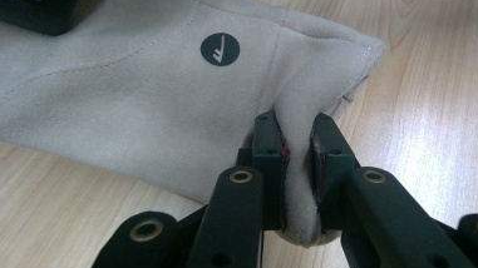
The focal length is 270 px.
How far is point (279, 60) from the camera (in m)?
0.15
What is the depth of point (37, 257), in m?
0.16
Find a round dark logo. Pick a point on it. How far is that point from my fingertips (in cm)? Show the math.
Where the fingertips would meet: pixel (289, 143), depth ≈ 11.4 cm
Round dark logo: pixel (220, 46), depth ≈ 15.7 cm
Forward = object depth − fingertip depth = 15.7 − 11.4 = 4.3 cm
Right of the fingertips ≈ -3.6 cm
Down from the fingertips ≈ -5.3 cm
Distance = √(forward² + right² + down²) = √(4.3² + (-3.6)² + (-5.3)²) = 7.7 cm
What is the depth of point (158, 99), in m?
0.14
